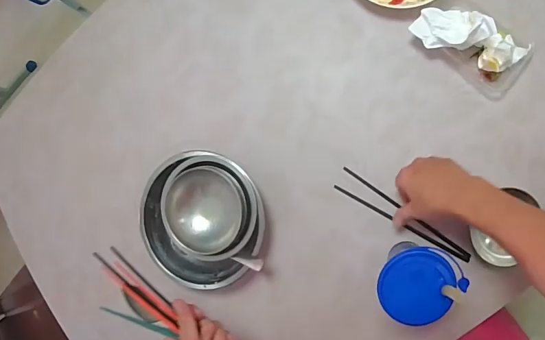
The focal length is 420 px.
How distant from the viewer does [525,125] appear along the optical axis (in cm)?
56.1

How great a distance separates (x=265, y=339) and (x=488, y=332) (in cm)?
35.6

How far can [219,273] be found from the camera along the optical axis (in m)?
0.64

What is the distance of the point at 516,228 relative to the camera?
0.39 metres

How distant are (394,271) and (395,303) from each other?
0.04 m

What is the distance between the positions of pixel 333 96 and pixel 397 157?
13.6cm

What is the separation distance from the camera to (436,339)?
0.59 metres

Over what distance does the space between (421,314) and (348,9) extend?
0.47 metres

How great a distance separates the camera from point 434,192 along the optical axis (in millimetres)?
471

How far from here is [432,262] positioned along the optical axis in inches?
16.60

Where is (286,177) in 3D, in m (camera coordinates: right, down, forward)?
(0.022, 0.012, 0.656)

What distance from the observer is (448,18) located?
0.56 m

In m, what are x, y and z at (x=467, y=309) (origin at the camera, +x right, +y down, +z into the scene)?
(0.295, 0.219, 0.579)

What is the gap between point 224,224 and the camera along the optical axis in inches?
24.22

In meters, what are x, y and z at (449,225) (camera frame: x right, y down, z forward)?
(0.263, 0.083, 0.589)

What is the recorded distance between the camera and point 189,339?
0.45 m
